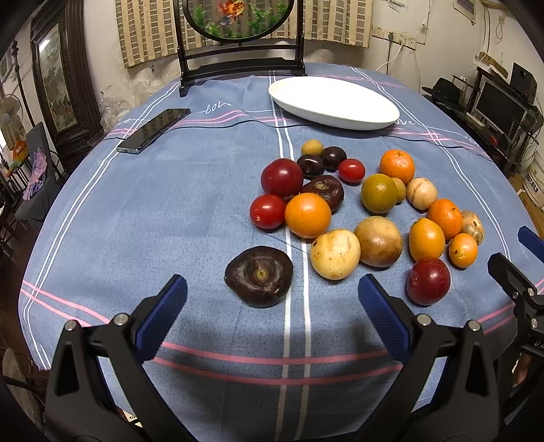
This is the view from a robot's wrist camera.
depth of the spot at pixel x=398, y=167 Approx. 202 millimeters
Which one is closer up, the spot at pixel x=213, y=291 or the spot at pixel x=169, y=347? The spot at pixel x=169, y=347
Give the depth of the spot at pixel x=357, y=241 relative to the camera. Approx. 145 millimeters
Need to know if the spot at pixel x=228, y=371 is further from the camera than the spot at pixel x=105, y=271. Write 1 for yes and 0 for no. 0
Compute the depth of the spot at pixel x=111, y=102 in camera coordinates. Approx. 966 millimeters
